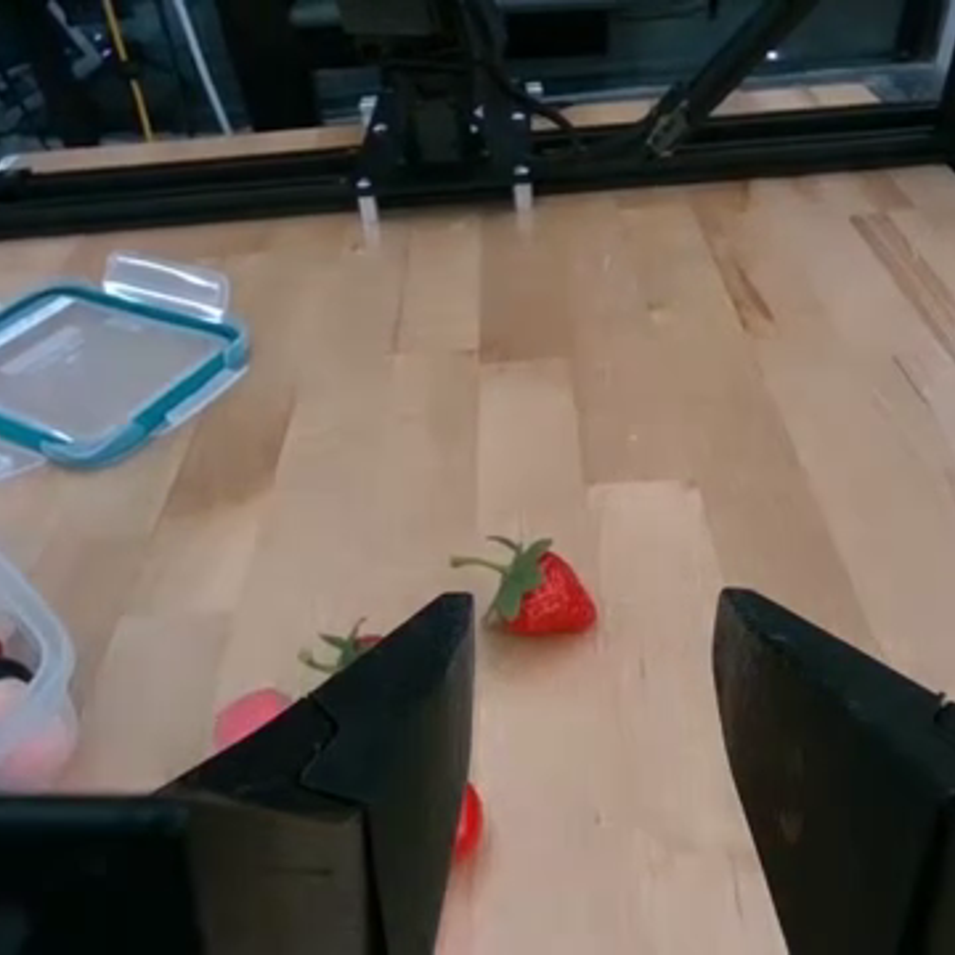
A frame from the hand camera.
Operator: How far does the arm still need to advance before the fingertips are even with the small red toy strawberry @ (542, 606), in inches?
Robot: 6.8
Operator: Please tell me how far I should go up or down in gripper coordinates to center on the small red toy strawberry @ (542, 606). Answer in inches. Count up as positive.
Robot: -3.4
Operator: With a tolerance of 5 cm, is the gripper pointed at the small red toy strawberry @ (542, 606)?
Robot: No
